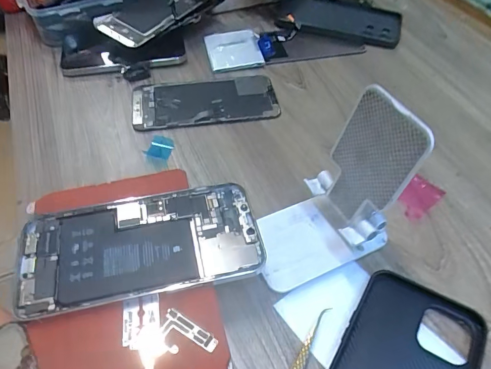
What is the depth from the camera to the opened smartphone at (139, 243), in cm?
26.8
